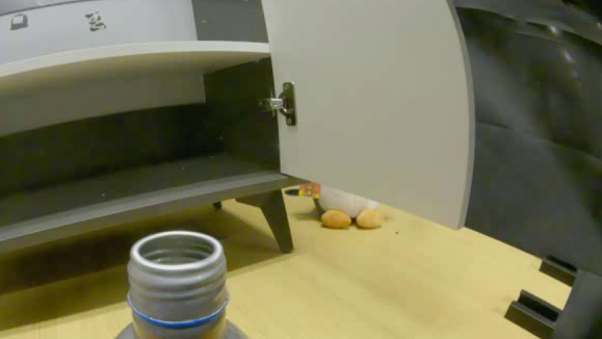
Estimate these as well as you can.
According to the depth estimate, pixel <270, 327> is 28.4 cm from the camera.
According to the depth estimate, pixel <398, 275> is 39.5 cm from the camera.
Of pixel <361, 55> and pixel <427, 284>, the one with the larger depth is pixel <427, 284>.
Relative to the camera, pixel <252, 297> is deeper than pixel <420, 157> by 6.1 cm.
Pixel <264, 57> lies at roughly 41.5 cm from the camera.
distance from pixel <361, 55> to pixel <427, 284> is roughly 29.9 cm
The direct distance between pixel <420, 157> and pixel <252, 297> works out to 23.6 cm.
